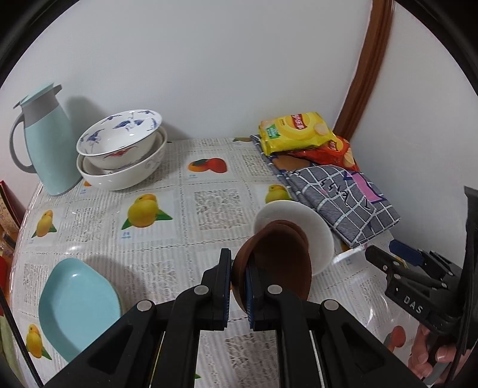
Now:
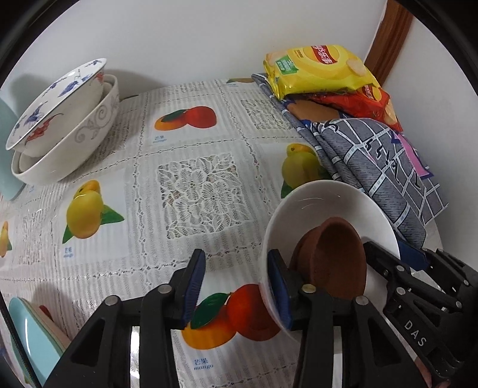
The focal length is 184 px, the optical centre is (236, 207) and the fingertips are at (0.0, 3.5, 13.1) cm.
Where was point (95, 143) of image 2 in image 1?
[151, 171]
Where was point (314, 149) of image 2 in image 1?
[286, 187]
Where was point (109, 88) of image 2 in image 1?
[160, 136]
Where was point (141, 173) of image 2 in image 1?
[184, 194]
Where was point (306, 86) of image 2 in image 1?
[285, 146]
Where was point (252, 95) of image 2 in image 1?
[250, 152]
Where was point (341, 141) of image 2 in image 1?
[301, 182]
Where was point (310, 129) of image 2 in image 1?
[284, 175]
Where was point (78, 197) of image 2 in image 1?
[138, 202]
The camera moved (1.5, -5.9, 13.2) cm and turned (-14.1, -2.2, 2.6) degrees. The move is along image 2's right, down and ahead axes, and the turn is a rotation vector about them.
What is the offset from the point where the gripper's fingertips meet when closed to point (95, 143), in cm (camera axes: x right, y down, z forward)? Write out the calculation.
Match in image 1: (151, 171)
Lens distortion: too large to triangulate
Depth by eye ≈ 15.3 cm
Right of the camera ≈ -15.9 cm
Down from the camera ≈ -7.3 cm
Offset = (right, down, depth) - fingertips = (-15.9, -7.3, 15.3) - (0.0, 3.5, 13.1) = (-15.9, -10.8, 2.2) cm
If I closed now, would that point be between the fingertips? no
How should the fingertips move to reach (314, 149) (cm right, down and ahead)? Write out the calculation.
Match in image 1: (286, 187)
Lens distortion: too large to triangulate
Depth by eye ≈ 20.4 cm
Right of the camera ≈ 9.6 cm
Down from the camera ≈ -7.2 cm
Offset = (right, down, depth) - fingertips = (9.6, -7.2, 20.4) - (0.0, 3.5, 13.1) = (9.6, -10.7, 7.3) cm
If I closed now, would that point be between the fingertips? no
